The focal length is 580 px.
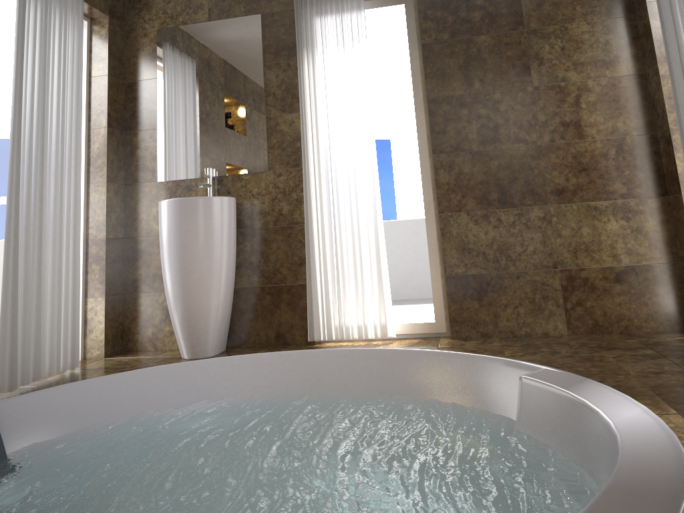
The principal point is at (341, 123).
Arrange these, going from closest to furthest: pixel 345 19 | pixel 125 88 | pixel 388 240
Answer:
1. pixel 345 19
2. pixel 125 88
3. pixel 388 240

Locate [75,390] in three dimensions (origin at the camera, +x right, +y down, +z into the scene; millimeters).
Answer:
(-849, 849, 1837)

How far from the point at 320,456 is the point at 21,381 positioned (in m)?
2.04

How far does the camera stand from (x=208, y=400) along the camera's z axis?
1.99 metres

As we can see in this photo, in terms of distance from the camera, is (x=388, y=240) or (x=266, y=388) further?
(x=388, y=240)

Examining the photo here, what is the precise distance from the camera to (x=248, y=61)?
12.7ft

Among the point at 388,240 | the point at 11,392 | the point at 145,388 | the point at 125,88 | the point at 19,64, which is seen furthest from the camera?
the point at 388,240

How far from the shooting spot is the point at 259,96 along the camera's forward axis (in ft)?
12.5

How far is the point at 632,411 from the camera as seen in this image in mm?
1204

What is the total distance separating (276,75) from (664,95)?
229 centimetres

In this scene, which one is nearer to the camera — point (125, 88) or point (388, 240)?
point (125, 88)

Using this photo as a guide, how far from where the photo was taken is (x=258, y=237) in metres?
3.64

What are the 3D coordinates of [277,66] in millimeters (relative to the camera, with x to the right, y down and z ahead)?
(-427, -380, 3829)

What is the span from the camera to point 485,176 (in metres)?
3.43

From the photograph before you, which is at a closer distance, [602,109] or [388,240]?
[602,109]

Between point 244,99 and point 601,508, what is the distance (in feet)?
10.7

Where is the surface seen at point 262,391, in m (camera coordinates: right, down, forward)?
(-0.28, 0.94, 2.04)

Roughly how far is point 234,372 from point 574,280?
2043 mm

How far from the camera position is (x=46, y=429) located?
1702 mm

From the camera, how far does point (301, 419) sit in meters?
1.73

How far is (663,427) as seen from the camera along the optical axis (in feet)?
3.58

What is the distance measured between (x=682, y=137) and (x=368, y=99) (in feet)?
5.66

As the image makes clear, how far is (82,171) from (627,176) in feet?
10.9
